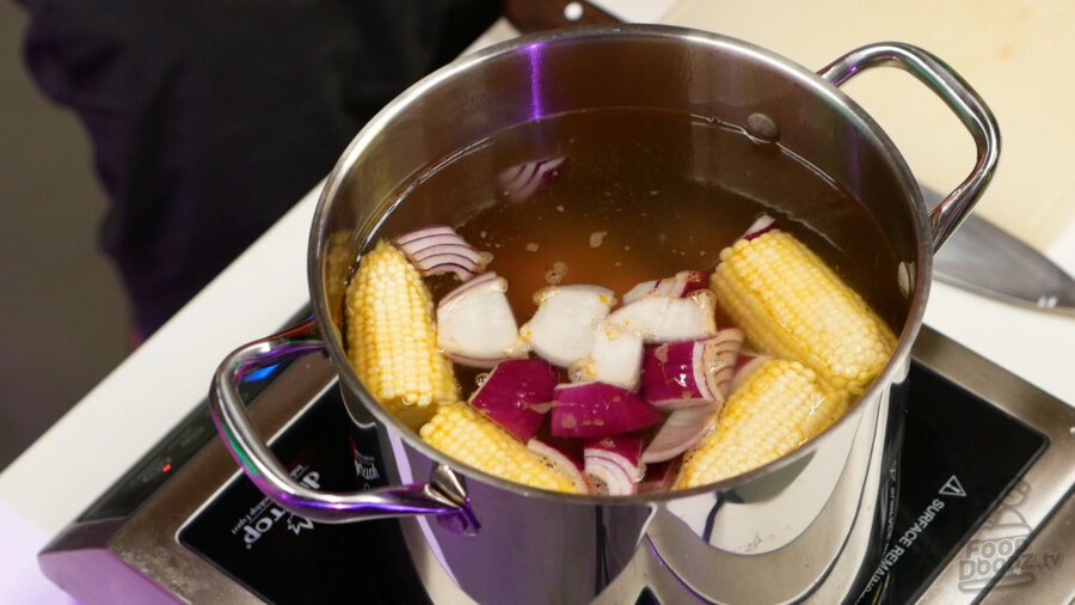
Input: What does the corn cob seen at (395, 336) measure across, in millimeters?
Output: The corn cob seen at (395, 336) is approximately 39 millimeters in width.
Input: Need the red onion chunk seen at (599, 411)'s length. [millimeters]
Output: The real-world length of the red onion chunk seen at (599, 411) comes to approximately 46 millimeters.
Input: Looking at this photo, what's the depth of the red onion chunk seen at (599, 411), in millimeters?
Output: Measured from the camera, the red onion chunk seen at (599, 411) is 777 millimeters away.
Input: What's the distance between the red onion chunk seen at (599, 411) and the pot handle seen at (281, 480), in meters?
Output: The actual distance between the red onion chunk seen at (599, 411) and the pot handle seen at (281, 480) is close to 0.15 meters.
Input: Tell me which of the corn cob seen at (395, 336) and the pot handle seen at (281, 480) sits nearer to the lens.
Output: Of the corn cob seen at (395, 336) and the pot handle seen at (281, 480), the one in front from the camera's view is the pot handle.
